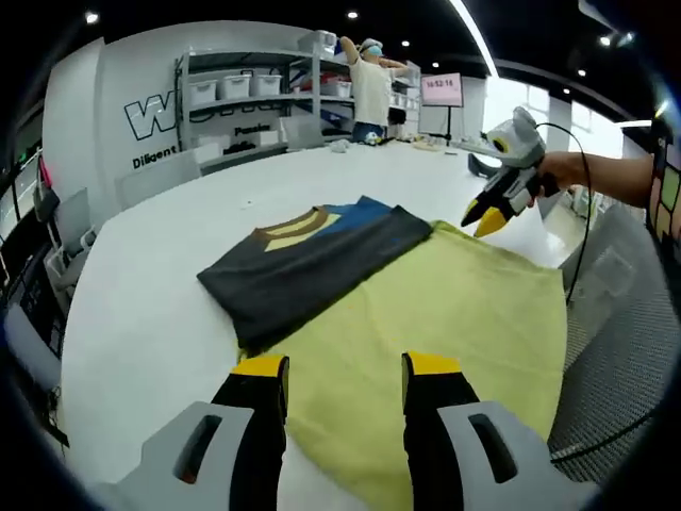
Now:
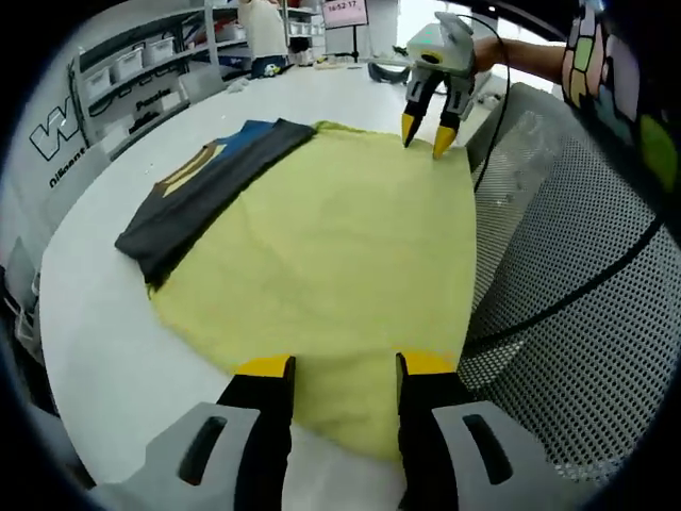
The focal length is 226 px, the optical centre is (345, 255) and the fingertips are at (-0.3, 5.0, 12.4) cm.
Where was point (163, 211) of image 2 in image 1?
[267, 269]
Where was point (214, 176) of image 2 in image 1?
[331, 252]
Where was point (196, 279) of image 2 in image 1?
[306, 364]
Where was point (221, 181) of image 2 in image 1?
[340, 261]
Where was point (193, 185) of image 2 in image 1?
[305, 253]
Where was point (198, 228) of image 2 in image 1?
[313, 309]
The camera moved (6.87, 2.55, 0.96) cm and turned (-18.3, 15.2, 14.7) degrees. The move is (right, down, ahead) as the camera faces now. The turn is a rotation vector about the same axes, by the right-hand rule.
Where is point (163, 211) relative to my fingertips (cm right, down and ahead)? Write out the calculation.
In image 1: (267, 269)
Lens distortion: too large to triangulate
Estimated depth ~ 20.7 cm
Right of the camera ~ -22.4 cm
Down from the camera ~ -5.4 cm
From the fingertips = (right, down, depth) - fingertips = (-22.4, -5.4, 20.7) - (-0.3, 5.0, 12.4) = (-22.1, -10.4, 8.3) cm
Between the fingers? no
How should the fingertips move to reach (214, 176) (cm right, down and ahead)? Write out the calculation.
In image 1: (331, 252)
Lens distortion: too large to triangulate
Estimated depth ~ 24.2 cm
Right of the camera ~ -16.8 cm
Down from the camera ~ -10.2 cm
From the fingertips = (right, down, depth) - fingertips = (-16.8, -10.2, 24.2) - (-0.3, 5.0, 12.4) = (-16.5, -15.2, 11.8) cm
Between the fingers? no
